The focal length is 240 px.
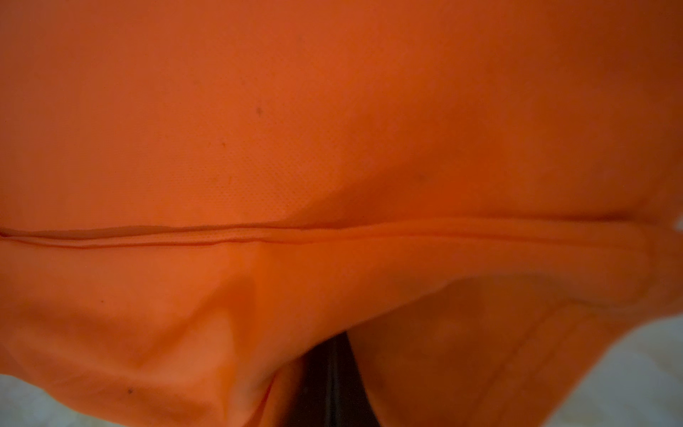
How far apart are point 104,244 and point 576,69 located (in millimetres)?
178

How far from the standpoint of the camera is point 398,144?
0.255 feet

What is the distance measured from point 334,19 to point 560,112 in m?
0.072

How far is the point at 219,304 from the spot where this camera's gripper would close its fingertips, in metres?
0.049

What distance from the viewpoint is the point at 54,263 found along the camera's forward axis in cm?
10.8

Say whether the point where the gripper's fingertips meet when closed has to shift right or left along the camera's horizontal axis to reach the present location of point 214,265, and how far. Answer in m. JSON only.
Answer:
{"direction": "left", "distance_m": 0.047}

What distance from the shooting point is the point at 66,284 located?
108 millimetres

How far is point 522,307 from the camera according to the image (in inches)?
3.17

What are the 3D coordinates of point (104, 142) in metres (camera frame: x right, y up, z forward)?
(-0.094, 0.024, 0.098)

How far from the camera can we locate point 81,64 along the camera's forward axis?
0.096 m

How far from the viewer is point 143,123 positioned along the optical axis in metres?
0.094

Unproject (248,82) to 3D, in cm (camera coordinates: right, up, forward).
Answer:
(-3.0, 4.0, 8.3)

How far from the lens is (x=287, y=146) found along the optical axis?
82 millimetres

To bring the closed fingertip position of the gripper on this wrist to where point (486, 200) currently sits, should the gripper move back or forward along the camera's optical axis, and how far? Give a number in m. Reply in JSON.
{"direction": "back", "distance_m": 0.021}

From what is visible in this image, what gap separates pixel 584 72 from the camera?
0.067 m

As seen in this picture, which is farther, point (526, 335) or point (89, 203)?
point (89, 203)

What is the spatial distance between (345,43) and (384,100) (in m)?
0.021

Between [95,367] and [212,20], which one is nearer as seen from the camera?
[212,20]

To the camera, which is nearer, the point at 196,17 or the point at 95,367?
the point at 196,17

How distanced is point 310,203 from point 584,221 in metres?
0.084

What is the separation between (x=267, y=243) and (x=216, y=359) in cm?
5.2

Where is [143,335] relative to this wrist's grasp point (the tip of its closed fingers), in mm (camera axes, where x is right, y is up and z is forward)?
(-84, -3, 10)

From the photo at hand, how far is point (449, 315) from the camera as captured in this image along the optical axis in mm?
85

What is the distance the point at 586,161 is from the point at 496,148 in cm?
2.4

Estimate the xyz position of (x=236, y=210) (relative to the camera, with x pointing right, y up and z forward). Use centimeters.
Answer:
(-3.6, -0.2, 8.9)
